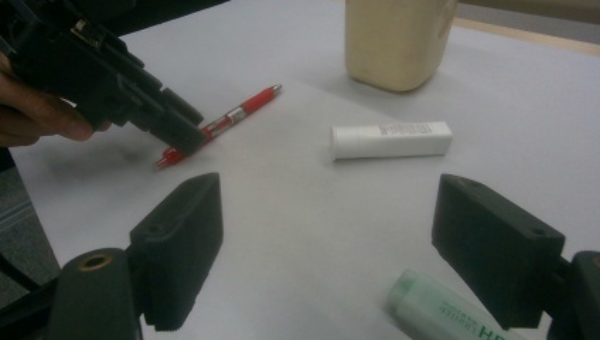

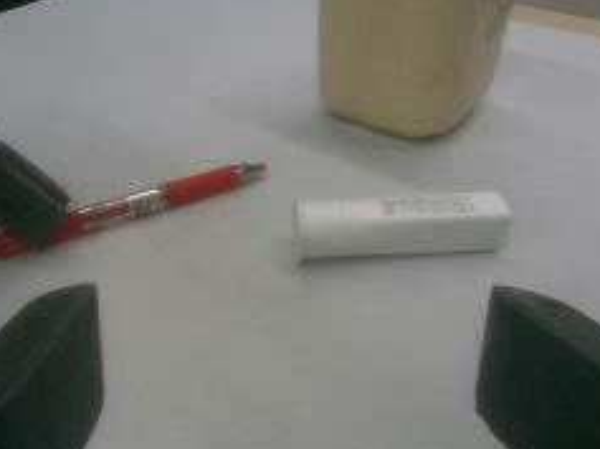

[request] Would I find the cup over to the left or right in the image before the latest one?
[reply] right
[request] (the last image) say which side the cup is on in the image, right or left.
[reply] right
